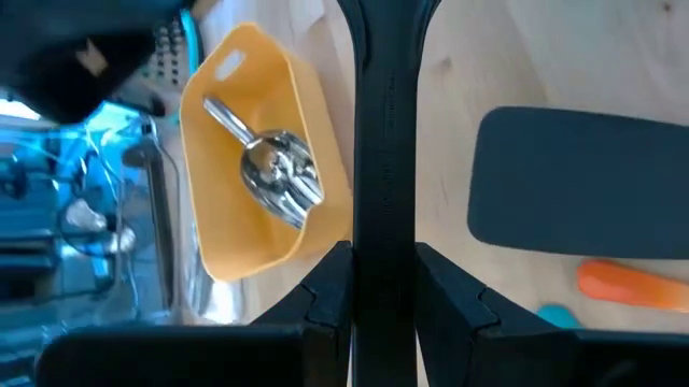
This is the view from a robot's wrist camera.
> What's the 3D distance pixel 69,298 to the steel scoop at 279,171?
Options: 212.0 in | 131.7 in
131.7 in
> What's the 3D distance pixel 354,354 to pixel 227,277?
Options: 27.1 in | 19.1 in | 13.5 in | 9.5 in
9.5 in
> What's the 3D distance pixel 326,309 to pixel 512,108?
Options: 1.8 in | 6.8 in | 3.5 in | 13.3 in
6.8 in
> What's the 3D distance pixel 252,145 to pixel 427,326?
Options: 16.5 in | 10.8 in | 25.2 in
10.8 in
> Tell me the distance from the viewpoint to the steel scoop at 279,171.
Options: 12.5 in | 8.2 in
12.5 in
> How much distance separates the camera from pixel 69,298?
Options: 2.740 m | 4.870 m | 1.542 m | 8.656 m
2.740 m
